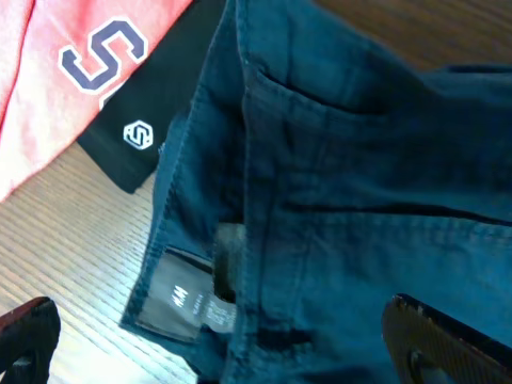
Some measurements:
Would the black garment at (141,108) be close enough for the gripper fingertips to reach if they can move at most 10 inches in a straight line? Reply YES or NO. YES
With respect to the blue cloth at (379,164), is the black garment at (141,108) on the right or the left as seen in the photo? Left
